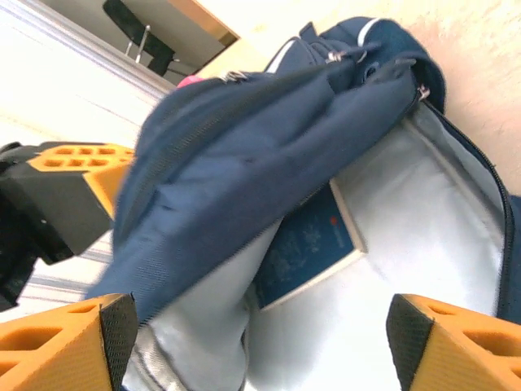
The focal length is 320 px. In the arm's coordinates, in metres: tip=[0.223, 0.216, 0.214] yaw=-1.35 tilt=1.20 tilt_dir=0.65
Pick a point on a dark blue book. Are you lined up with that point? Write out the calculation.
Dark blue book: pixel (317, 240)
Where the gripper would land if lowered vertically: (478, 353)
Error right in the image ~ -0.097 m
Error up in the image ~ 0.099 m
Image right, in the arm's axes = (cos(yaw), sin(yaw)) = (cos(-1.35), sin(-1.35)) = (0.219, -0.976)
Image up, in the arm's axes = (-sin(yaw), cos(yaw)) = (0.976, 0.219)
Move = error right * image right + error up * image up = -0.097 * (0.219, -0.976) + 0.099 * (0.976, 0.219) = (0.075, 0.116) m
Goal = tip + move = (0.223, 0.216) + (0.075, 0.116) = (0.298, 0.332) m
Length of the move = sqrt(0.075**2 + 0.116**2) = 0.138 m
Lined up (within 0.02 m)? 0.138 >= 0.02, so no
